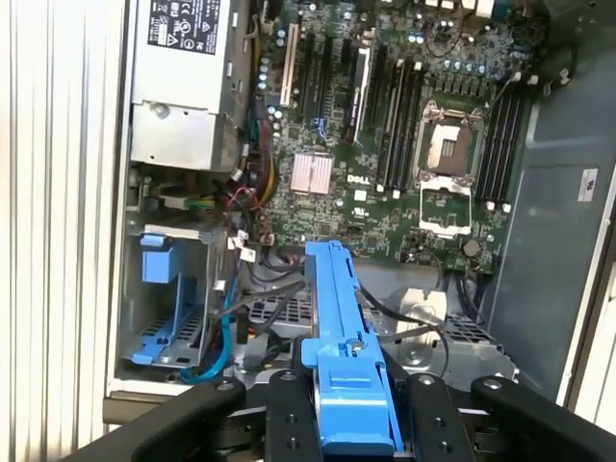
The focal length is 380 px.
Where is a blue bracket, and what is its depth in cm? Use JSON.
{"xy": [358, 423], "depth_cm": 9.6}
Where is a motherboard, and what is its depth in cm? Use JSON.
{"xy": [398, 100], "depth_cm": 44.0}
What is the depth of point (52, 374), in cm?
31.3
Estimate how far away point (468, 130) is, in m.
0.45
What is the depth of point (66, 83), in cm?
45.5
